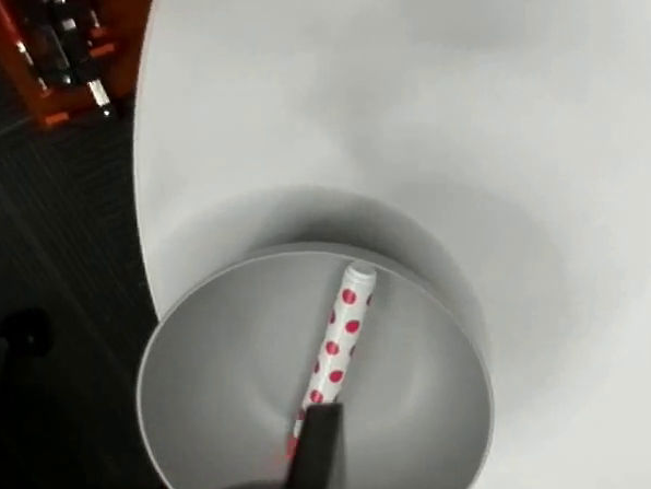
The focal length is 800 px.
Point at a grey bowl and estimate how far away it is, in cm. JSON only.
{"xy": [227, 375], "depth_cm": 42.9}
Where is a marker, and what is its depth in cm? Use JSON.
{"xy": [334, 347], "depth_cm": 42.0}
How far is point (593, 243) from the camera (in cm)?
41.9
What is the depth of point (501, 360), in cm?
45.2
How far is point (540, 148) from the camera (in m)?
0.396
